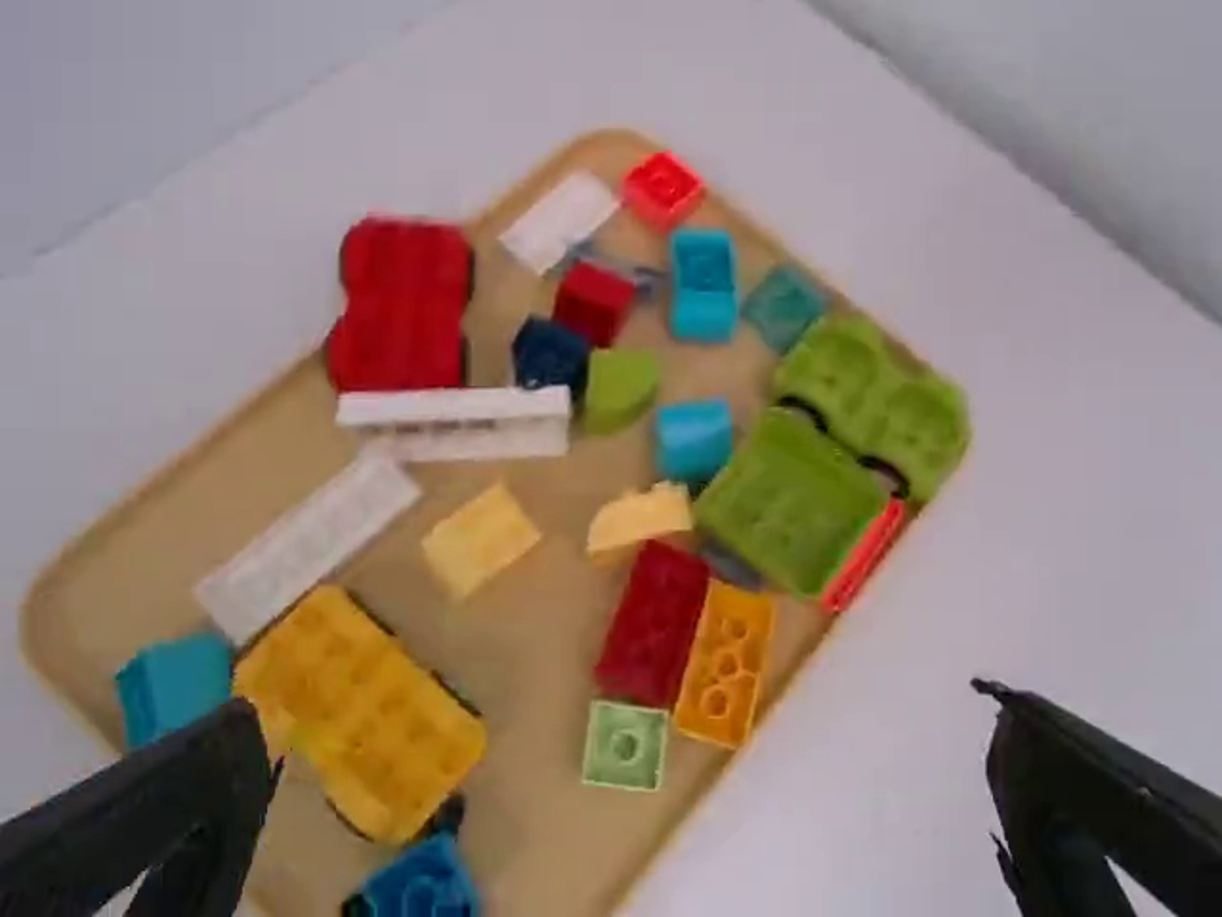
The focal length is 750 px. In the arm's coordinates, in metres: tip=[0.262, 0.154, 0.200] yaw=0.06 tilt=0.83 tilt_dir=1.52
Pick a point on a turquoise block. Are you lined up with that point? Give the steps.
Turquoise block: pixel (172, 688)
Going straight down, the gripper lands at: (562, 749)
Offset right in the picture ≈ -0.150 m
Offset up in the picture ≈ 0.022 m
Picture right, in the arm's axes = (cos(yaw), sin(yaw)) = (cos(0.06), sin(0.06)) = (0.998, 0.060)
Picture up, in the arm's axes = (-sin(yaw), cos(yaw)) = (-0.060, 0.998)
Move = offset right * picture right + offset up * picture up = -0.150 * (0.998, 0.060) + 0.022 * (-0.060, 0.998) = (-0.151, 0.013) m
Target = tip + move = (0.262, 0.154) + (-0.151, 0.013) = (0.111, 0.167) m
Distance to move = sqrt((-0.151)^2 + 0.013^2) = 0.152 m
Lined up (within 0.02 m)? 0.152 >= 0.02, so no
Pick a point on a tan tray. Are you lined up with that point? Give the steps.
Tan tray: pixel (533, 669)
Going straight down, the gripper lands at: (562, 749)
Offset right in the picture ≈ -0.013 m
Offset up in the picture ≈ 0.033 m
Picture right, in the arm's axes = (cos(yaw), sin(yaw)) = (cos(0.06), sin(0.06)) = (0.998, 0.060)
Picture up, in the arm's axes = (-sin(yaw), cos(yaw)) = (-0.060, 0.998)
Move = offset right * picture right + offset up * picture up = -0.013 * (0.998, 0.060) + 0.033 * (-0.060, 0.998) = (-0.015, 0.032) m
Target = tip + move = (0.262, 0.154) + (-0.015, 0.032) = (0.247, 0.186) m
Distance to move = sqrt((-0.015)^2 + 0.032^2) = 0.035 m
Lined up (within 0.02 m)? 0.035 >= 0.02, so no
